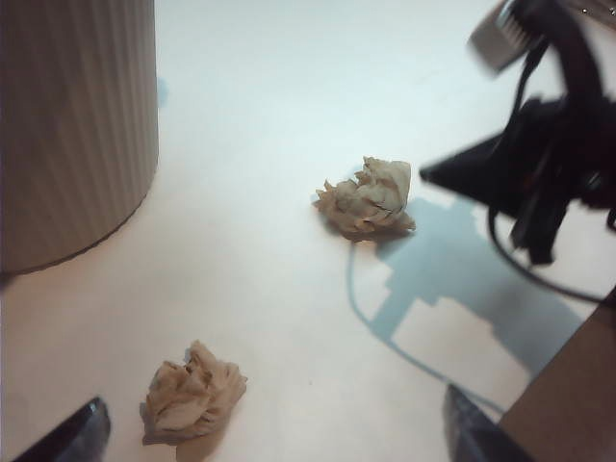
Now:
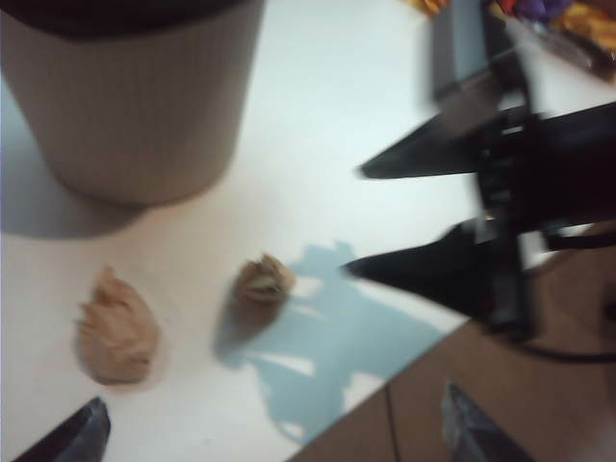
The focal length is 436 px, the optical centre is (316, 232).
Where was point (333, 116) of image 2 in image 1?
[302, 109]
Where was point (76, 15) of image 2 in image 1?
out of view
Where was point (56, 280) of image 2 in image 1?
out of view
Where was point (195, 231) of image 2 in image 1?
[89, 309]
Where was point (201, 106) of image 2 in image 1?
[41, 128]
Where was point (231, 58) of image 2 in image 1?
[74, 38]
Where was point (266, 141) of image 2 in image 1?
[205, 151]
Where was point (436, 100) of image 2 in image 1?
moved
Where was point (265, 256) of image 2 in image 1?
[193, 353]
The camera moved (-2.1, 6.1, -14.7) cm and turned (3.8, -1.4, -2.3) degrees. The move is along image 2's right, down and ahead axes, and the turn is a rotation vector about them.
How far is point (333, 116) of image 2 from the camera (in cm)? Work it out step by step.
Match in image 1: (302, 109)
Lens distortion: small
With the camera's turn undone = (302, 109) rotated by (-3.8, 1.4, 2.3) degrees = (317, 139)
Parallax in y = 139 − 116 = 23 px
Pixels from centre = 139 − 232 = -93 px
Depth = (focal length × move down − pixels from centre × move ahead) ÷ parallax = (436 × 6.1 − (-93) × (-14.7)) ÷ 23 = (2659.6 − 1367.1) ÷ 23 = 1292.5 ÷ 23 = 56.2 cm
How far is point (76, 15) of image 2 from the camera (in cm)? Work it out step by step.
Match in image 1: out of view, so can't triangulate
Estimated depth ≈ 23.3 cm
